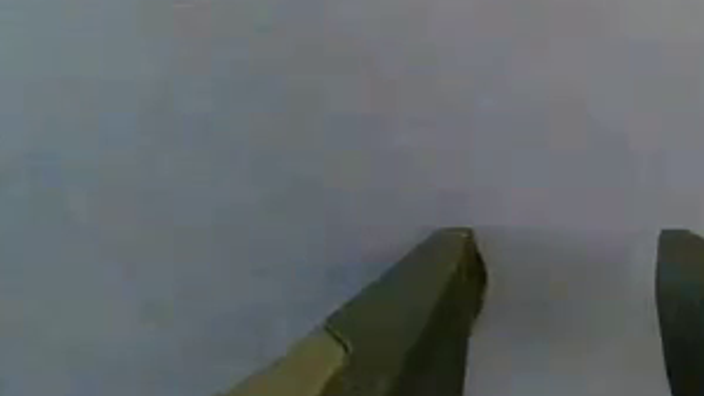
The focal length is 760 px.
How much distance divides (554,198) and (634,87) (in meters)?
0.019

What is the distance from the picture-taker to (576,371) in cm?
10.9

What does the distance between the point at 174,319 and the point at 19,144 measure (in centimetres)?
2.7

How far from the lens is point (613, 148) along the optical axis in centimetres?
10.0

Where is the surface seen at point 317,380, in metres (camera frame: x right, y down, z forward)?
(-0.002, 0.015, 0.066)

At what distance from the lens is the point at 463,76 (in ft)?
0.313

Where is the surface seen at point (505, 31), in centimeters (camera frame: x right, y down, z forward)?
(2.0, -2.1, 9.4)

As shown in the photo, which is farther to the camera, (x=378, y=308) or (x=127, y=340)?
(x=127, y=340)

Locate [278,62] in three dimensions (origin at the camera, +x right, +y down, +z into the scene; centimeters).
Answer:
(-0.8, -1.6, 9.3)

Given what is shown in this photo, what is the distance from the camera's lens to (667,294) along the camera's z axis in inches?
3.65

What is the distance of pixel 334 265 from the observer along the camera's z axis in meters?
0.101

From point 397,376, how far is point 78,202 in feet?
0.157

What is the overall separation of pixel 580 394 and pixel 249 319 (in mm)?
49

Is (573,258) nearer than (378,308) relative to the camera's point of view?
No

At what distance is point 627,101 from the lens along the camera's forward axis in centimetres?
9.9

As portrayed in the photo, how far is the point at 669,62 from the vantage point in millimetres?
98

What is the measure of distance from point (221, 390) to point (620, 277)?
56mm

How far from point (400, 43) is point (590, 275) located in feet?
0.140

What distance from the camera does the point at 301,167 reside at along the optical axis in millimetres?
97

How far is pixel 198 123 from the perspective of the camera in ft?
0.307
